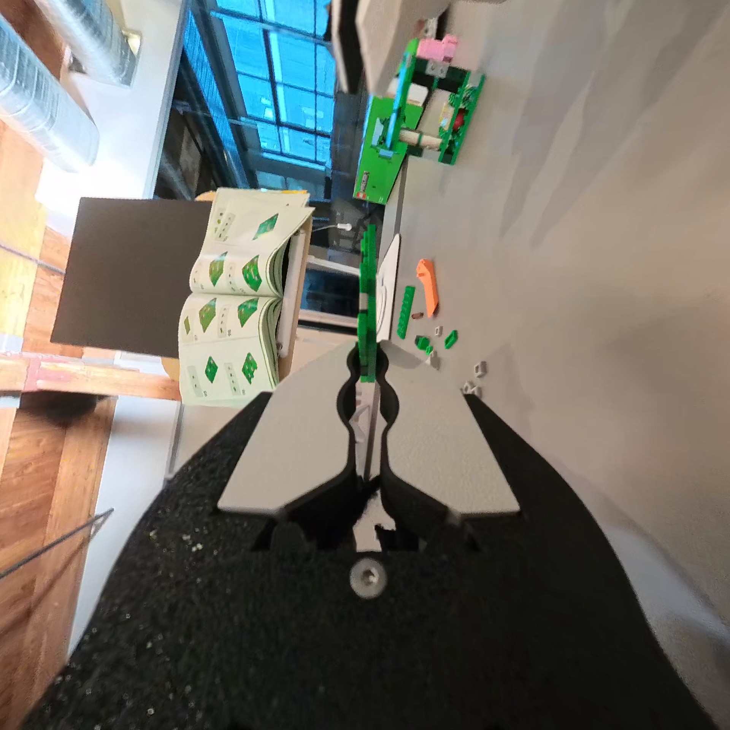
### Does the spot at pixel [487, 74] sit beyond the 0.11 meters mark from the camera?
Yes

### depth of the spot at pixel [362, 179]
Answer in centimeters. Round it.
62 centimeters

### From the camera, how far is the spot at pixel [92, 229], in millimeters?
577 millimeters

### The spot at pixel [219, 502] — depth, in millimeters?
65 millimeters

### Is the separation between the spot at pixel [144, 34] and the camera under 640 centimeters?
Yes

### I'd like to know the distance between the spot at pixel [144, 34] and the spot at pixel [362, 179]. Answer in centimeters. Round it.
366 centimeters

